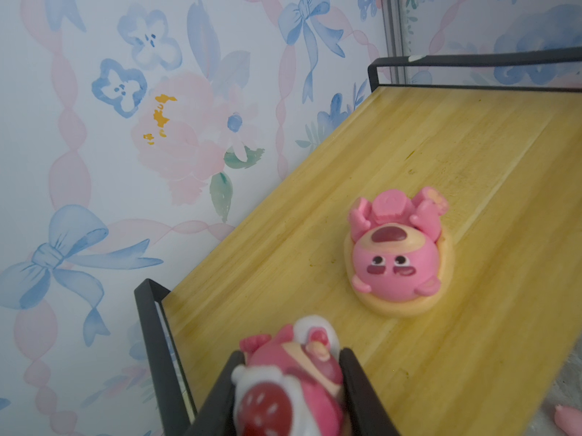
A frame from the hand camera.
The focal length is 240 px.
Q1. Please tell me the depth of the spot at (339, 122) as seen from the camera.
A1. 61.2 cm.

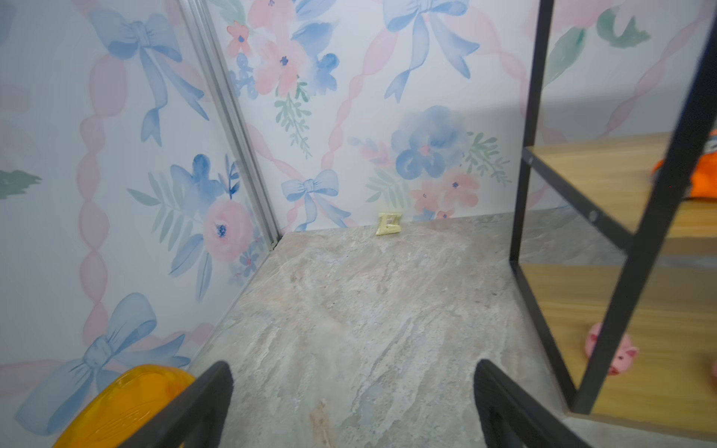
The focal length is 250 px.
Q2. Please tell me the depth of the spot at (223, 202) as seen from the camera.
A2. 51.1 cm.

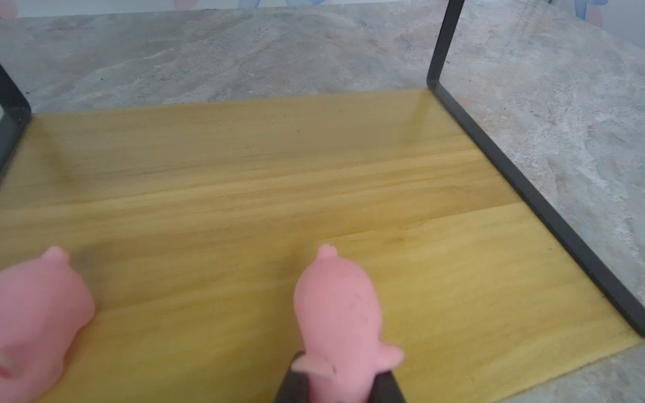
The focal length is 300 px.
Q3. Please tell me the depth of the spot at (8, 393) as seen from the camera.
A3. 9.3 cm.

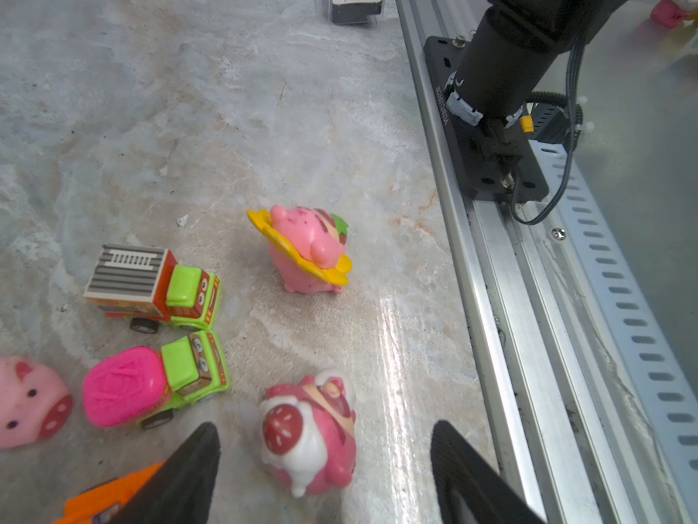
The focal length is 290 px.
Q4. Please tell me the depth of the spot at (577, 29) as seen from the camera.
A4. 19.9 cm.

